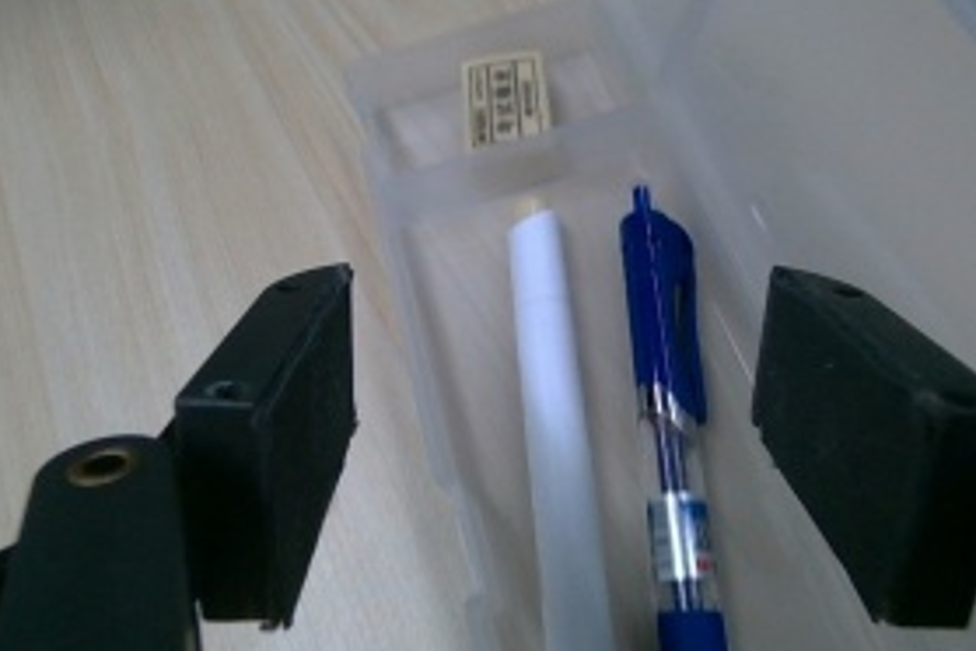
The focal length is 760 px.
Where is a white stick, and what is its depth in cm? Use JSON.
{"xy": [564, 421], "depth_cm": 15.7}
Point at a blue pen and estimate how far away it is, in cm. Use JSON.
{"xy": [669, 421], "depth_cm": 15.4}
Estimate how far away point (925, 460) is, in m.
0.068
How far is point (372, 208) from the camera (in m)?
0.204
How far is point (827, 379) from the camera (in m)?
0.084
